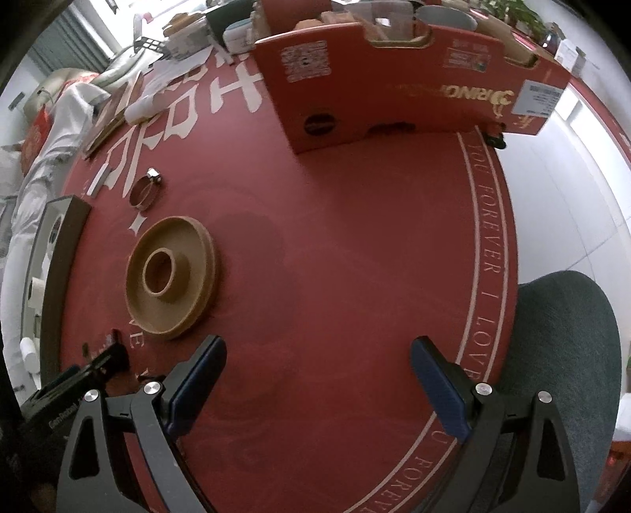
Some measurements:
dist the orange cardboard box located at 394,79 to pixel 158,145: 9.8 inches
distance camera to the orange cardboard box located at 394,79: 4.1 inches
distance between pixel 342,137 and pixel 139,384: 9.5 inches
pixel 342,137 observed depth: 6.0 inches
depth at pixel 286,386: 4.9 inches
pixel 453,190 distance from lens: 5.5 inches
